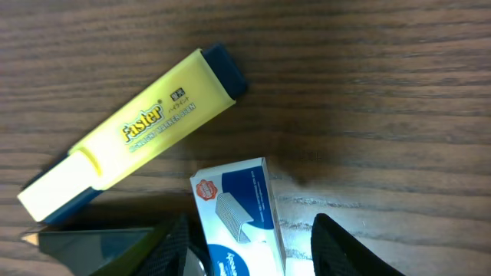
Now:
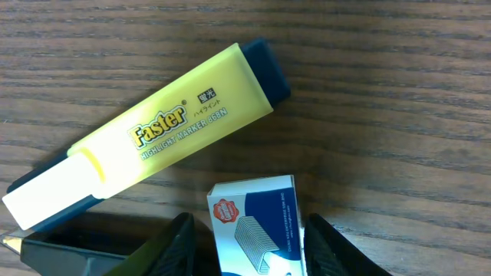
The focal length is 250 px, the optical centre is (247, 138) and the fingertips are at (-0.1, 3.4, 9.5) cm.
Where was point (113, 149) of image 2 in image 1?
[105, 146]
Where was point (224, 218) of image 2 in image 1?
[205, 196]
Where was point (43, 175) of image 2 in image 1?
[49, 173]
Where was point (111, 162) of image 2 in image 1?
[105, 157]
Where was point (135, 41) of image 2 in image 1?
[118, 54]
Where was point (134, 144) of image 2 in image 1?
[122, 140]
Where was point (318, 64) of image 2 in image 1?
[272, 59]
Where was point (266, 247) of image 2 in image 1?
[242, 219]
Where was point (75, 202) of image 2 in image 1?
[77, 194]
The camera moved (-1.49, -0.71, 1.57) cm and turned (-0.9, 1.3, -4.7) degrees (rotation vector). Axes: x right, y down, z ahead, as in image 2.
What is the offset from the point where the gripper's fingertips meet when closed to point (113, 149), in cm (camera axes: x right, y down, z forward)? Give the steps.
In image 1: (105, 146)
Lens distortion: small
With the camera's turn undone = (105, 146) rotated by (0.9, -1.3, 4.7) degrees = (97, 130)
Parallax in y = 130 - 149 = -19 px
Pixels from centre = 130 - 138 = -8 px
Depth = (focal length * move down - pixels from centre * move ahead) / parallax = (250 * (-0.71) - (-8) * 1.57) / (-19) = (-177.5 - (-12.56)) / (-19) = -164.94 / (-19) = 8.7 cm
Right of the camera = (x - centre x) * depth / focal length = (113 - 247) * 8.7 / 250 = -4.7 cm
Down from the camera = (y - centre y) * depth / focal length = (149 - 138) * 8.7 / 250 = 0.4 cm
Offset = (right, down, depth) - fingertips = (-4.7, 0.4, 8.7) - (-0.1, 3.4, 9.5) = (-4.6, -3.0, -0.8) cm
Between the fingers? no
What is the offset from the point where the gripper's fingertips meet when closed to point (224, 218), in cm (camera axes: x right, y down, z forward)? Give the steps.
In image 1: (205, 196)
Lens distortion: small
With the camera's turn undone = (205, 196) rotated by (0.9, -1.3, 4.7) degrees = (195, 188)
Parallax in y = 188 - 218 = -30 px
Pixels from centre = 188 - 138 = 50 px
Depth = (focal length * move down - pixels from centre * move ahead) / parallax = (250 * (-0.71) - 50 * 1.57) / (-30) = (-177.5 - 78.5) / (-30) = -256 / (-30) = 8.5 cm
Right of the camera = (x - centre x) * depth / focal length = (224 - 247) * 8.5 / 250 = -0.8 cm
Down from the camera = (y - centre y) * depth / focal length = (218 - 138) * 8.5 / 250 = 2.7 cm
Offset = (right, down, depth) - fingertips = (-0.8, 2.7, 8.5) - (-0.1, 3.4, 9.5) = (-0.7, -0.7, -1.0) cm
Between the fingers? yes
